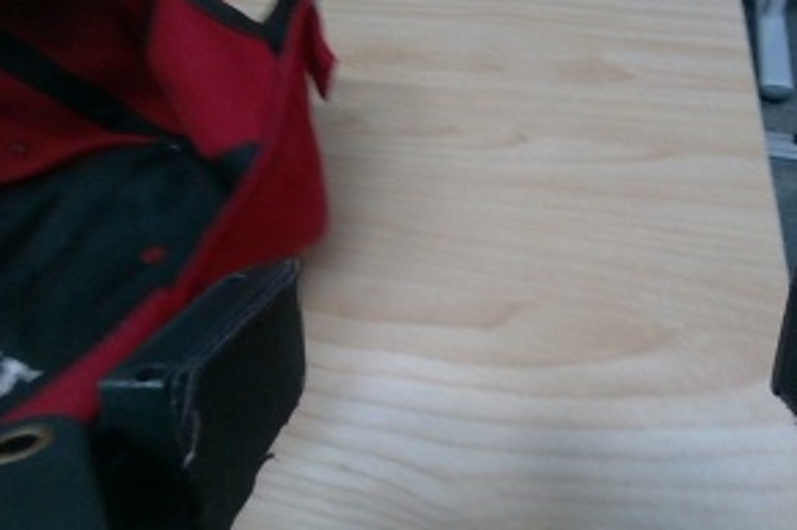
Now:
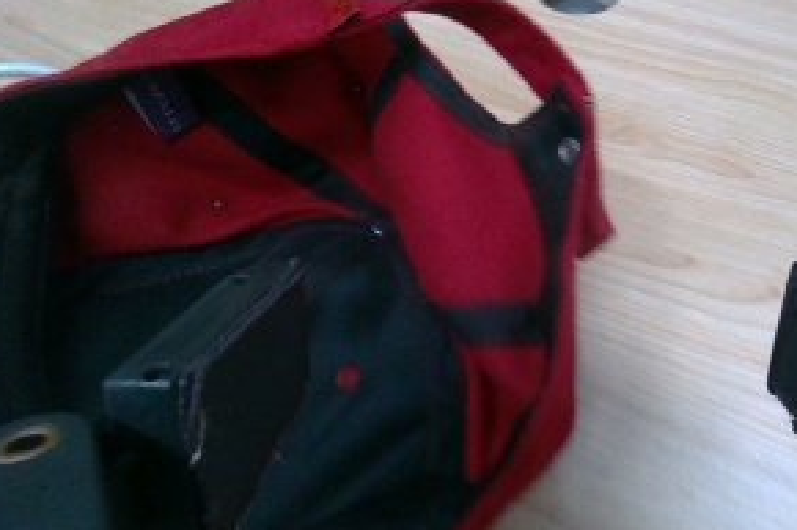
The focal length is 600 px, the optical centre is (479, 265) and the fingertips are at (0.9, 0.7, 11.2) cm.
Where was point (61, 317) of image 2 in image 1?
out of view
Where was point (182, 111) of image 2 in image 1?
out of view
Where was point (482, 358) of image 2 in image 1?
[247, 181]
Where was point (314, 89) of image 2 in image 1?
[91, 29]
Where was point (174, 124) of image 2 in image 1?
out of view
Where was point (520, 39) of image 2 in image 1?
out of view
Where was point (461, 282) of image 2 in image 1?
[227, 133]
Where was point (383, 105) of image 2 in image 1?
[150, 24]
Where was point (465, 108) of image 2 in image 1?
[219, 9]
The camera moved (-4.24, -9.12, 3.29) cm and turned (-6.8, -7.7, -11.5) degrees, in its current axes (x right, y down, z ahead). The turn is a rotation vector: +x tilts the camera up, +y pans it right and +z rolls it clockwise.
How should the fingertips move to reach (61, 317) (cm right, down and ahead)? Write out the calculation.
Match in image 1: out of view, so can't triangulate
Estimated depth ≈ 21.1 cm
Right of the camera ≈ -14.9 cm
Down from the camera ≈ 1.8 cm
From the fingertips = (right, down, depth) - fingertips = (-14.9, 1.8, 21.1) - (0.9, 0.7, 11.2) = (-15.8, 1.1, 9.9) cm
Between the fingers? no
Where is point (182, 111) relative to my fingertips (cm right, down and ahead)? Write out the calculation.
Match in image 1: out of view, so can't triangulate
Estimated depth ≈ 20.3 cm
Right of the camera = (x - centre x) * depth / focal length = (182 - 479) * 20.3 / 600 = -10.0 cm
Down from the camera = (y - centre y) * depth / focal length = (111 - 265) * 20.3 / 600 = -5.2 cm
From the fingertips = (right, down, depth) - fingertips = (-10.0, -5.2, 20.3) - (0.9, 0.7, 11.2) = (-10.9, -5.9, 9.1) cm
Between the fingers? no
